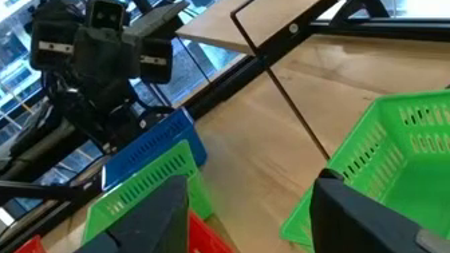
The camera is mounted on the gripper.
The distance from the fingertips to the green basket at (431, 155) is 29cm.
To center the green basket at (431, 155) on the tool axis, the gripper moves 16cm right and 9cm down.
